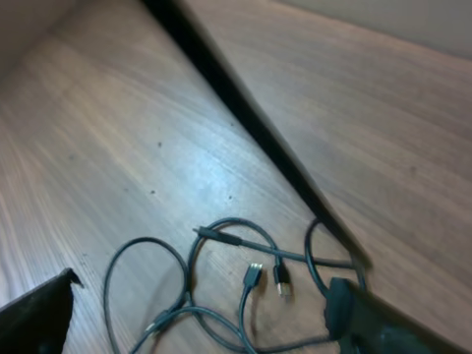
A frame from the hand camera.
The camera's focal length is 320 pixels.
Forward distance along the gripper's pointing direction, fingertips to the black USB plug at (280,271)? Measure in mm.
Estimated 200 mm.
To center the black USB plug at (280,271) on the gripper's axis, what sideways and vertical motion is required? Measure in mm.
It's 82 mm right and 166 mm down.
